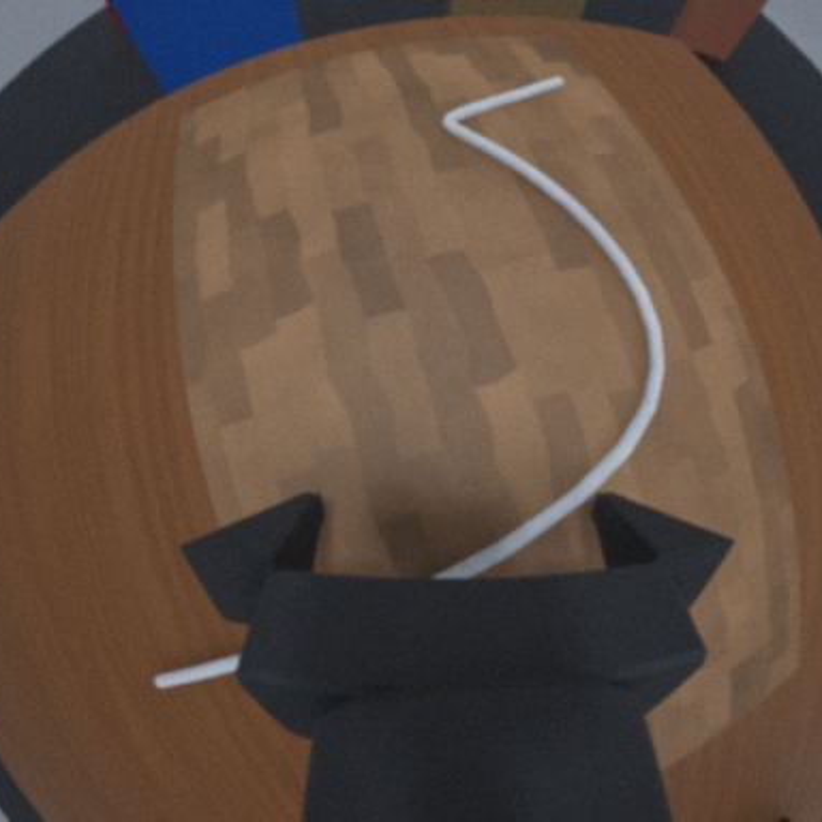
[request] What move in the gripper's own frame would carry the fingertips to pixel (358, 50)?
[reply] 2.4 inches to the left, then 8.9 inches up, then 6.9 inches forward.
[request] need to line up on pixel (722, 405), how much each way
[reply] 5.3 inches to the right, then 0.8 inches up.
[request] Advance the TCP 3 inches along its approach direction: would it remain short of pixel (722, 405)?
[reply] Nope.
